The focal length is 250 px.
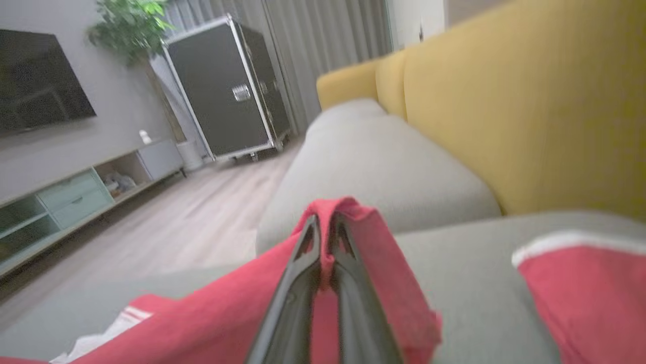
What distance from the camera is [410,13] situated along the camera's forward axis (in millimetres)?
1981

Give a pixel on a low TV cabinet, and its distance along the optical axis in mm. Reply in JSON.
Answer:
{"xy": [75, 197], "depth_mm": 1727}

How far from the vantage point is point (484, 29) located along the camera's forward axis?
53.5 cm

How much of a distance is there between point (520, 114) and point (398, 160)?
0.971 ft

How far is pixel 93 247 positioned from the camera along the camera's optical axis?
1.673m

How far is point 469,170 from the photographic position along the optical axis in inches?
23.23

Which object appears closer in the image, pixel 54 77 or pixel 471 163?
pixel 471 163

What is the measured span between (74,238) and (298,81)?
2872 mm

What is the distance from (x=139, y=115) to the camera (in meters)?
2.755

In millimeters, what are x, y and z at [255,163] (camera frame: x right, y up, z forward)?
(-728, 418, 2658)

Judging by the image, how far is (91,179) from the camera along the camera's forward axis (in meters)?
1.843

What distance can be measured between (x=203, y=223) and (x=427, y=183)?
1422mm

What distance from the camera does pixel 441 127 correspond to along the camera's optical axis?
2.740 ft

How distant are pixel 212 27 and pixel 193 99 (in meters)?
0.667

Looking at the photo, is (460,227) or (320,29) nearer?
(460,227)

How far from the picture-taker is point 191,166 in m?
3.092

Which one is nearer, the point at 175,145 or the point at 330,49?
the point at 175,145

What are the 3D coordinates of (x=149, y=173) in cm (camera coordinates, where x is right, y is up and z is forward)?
(-167.5, 27.9, 236.3)
